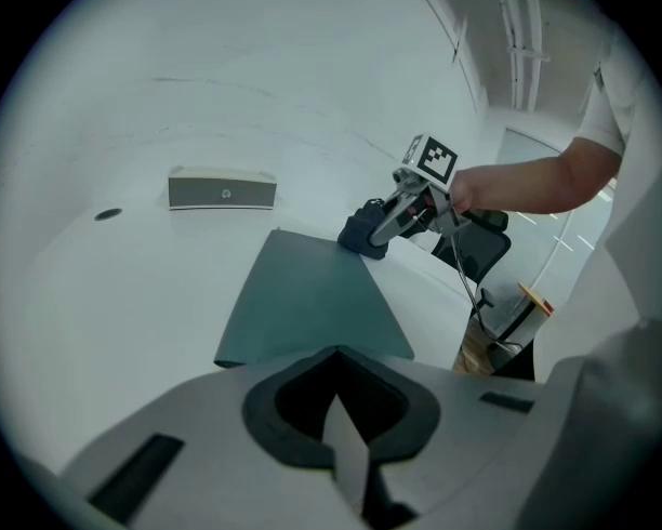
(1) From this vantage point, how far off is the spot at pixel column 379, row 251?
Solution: 26.6 centimetres
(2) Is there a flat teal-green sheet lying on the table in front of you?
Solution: Yes, a flat teal-green sheet is lying on the white table.
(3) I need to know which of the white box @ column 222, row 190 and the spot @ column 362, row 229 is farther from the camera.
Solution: the white box
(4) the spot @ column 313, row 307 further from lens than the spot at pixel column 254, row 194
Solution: no
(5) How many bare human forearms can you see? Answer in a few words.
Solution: Just one
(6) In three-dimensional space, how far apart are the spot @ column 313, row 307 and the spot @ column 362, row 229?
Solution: 15.8 centimetres
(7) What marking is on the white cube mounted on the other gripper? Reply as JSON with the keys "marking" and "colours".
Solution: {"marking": "square fiducial-style pattern of blocks", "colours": ["black", "white"]}
